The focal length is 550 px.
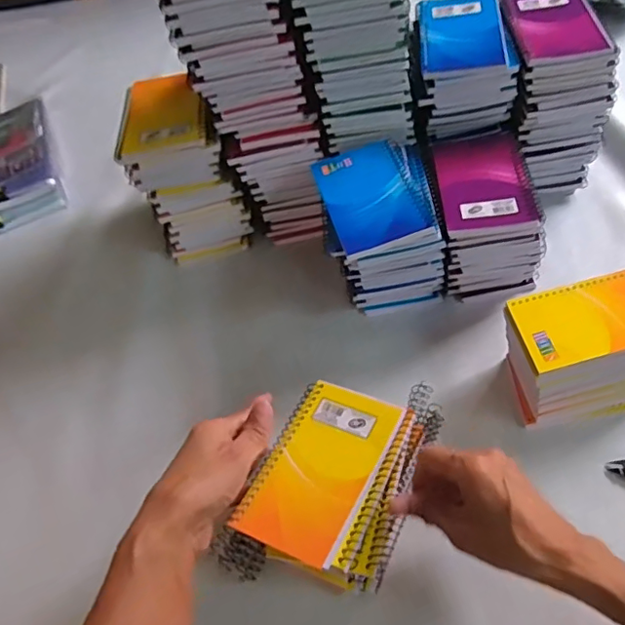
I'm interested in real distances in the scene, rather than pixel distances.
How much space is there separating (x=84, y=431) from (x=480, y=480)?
1.337 ft

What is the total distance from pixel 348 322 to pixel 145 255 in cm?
27.7

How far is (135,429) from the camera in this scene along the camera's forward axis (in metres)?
0.565

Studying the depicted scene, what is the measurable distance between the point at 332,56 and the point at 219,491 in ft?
1.265

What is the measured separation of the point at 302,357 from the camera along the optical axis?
0.569m

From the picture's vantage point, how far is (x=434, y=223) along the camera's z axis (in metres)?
0.473

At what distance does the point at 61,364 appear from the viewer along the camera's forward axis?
63.7 centimetres

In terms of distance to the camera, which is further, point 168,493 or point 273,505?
point 273,505

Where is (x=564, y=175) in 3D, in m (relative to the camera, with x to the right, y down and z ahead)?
(0.299, -0.163, 0.614)

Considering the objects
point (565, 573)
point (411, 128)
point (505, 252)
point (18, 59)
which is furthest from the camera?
point (18, 59)

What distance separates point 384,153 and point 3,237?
51.0 centimetres

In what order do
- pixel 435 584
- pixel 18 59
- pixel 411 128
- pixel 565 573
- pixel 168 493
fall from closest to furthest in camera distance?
pixel 565 573, pixel 168 493, pixel 435 584, pixel 411 128, pixel 18 59

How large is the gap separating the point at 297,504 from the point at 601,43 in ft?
1.629

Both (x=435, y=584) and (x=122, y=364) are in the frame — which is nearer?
(x=435, y=584)

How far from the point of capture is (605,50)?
49.0cm

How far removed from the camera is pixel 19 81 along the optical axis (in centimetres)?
103.2

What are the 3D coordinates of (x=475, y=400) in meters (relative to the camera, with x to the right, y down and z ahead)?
(0.154, 0.083, 0.488)

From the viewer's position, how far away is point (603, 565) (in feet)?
0.938

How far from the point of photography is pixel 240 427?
42.2cm

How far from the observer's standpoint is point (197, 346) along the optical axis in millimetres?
617

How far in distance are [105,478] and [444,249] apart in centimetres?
37.0

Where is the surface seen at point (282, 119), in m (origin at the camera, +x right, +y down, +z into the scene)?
(-0.022, -0.186, 0.573)

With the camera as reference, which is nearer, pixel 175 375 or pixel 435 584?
pixel 435 584
